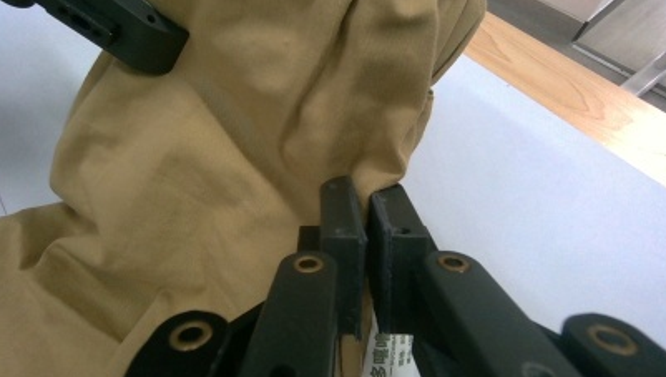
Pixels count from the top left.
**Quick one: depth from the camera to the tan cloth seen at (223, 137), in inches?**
4.3

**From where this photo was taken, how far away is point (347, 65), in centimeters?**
8.7

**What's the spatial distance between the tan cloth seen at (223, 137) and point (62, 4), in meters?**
0.063

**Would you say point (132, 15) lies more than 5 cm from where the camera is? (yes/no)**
yes

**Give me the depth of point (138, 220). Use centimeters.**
11.3

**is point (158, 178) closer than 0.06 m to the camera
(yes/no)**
no

